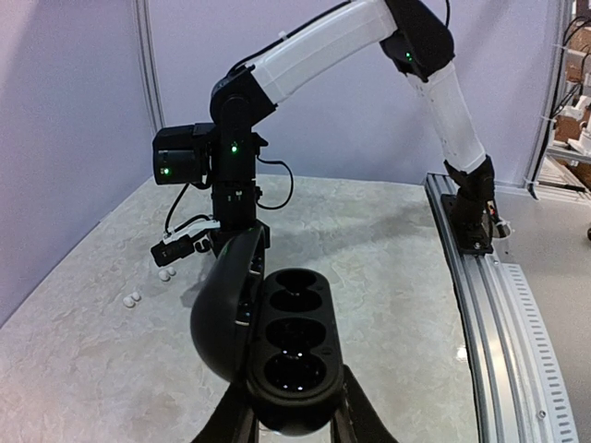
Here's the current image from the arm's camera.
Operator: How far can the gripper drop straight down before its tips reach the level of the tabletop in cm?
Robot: 23.8 centimetres
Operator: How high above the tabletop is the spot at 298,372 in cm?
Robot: 25.9 centimetres
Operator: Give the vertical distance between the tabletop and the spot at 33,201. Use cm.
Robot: 12.6 centimetres
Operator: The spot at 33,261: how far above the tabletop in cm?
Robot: 3.0 centimetres
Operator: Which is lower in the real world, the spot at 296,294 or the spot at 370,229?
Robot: The spot at 370,229
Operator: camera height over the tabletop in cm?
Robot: 33.3 centimetres
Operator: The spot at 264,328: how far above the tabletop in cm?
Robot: 26.3 centimetres
